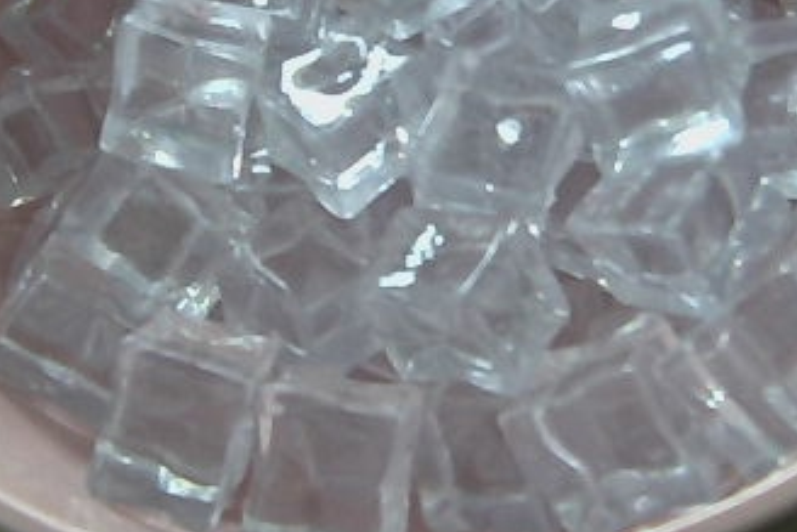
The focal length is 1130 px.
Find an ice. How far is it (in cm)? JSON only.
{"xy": [326, 499], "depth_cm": 16.4}
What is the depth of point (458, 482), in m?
0.166
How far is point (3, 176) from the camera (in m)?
0.207
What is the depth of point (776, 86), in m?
0.179
